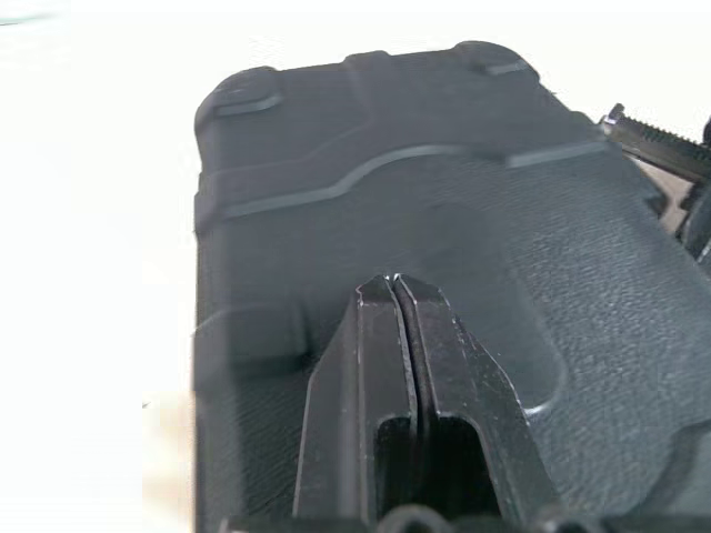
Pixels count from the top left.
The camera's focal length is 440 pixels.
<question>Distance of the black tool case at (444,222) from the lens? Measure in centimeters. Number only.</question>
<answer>12.9</answer>
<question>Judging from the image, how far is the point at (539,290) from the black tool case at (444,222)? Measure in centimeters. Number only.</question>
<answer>3.3</answer>
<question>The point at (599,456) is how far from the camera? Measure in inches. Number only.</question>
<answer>3.4</answer>
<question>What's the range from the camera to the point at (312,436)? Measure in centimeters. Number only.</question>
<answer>7.4</answer>
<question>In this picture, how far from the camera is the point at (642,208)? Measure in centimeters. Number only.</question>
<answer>13.6</answer>
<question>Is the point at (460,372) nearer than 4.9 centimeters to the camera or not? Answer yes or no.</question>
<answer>no</answer>
